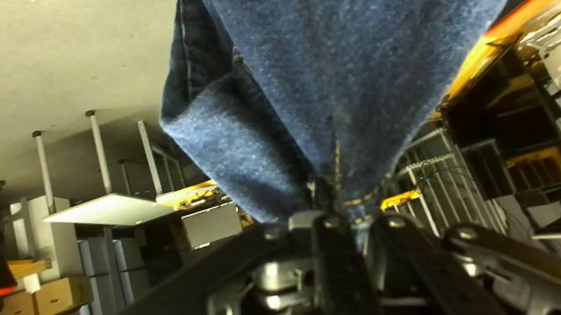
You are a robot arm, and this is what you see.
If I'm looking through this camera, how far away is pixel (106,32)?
254.9cm
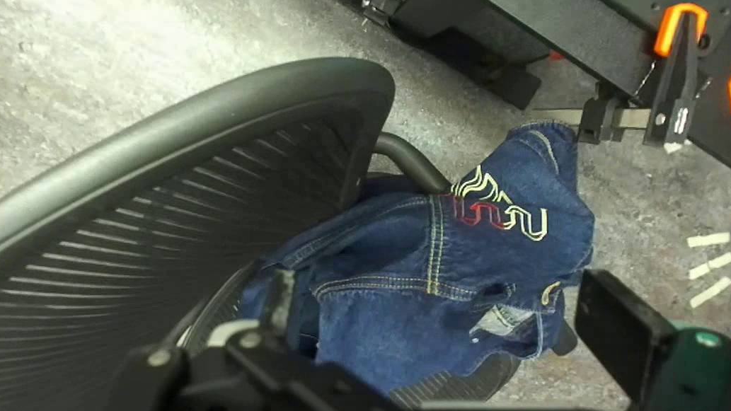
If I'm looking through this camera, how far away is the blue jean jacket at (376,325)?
45.5cm
